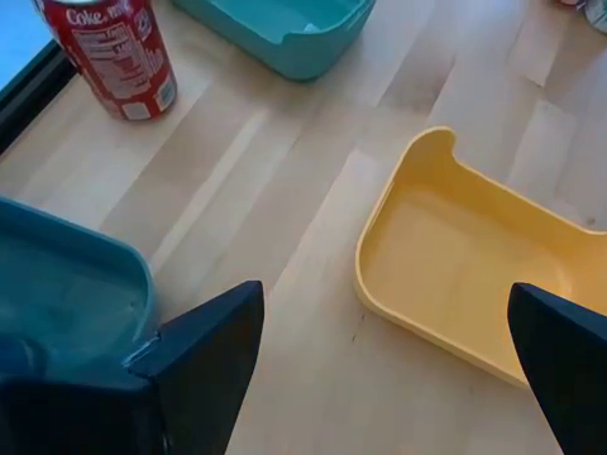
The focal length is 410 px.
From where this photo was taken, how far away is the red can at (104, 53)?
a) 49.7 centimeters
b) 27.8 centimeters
b
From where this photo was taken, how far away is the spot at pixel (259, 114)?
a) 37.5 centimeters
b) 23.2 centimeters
a
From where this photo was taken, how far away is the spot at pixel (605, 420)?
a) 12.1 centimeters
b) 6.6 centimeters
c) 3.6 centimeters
b
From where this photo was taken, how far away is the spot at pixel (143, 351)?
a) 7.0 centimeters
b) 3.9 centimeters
a
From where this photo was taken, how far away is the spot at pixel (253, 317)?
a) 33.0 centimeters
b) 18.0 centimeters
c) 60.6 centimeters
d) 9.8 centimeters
d
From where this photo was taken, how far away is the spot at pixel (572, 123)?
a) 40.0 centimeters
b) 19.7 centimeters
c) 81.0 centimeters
a
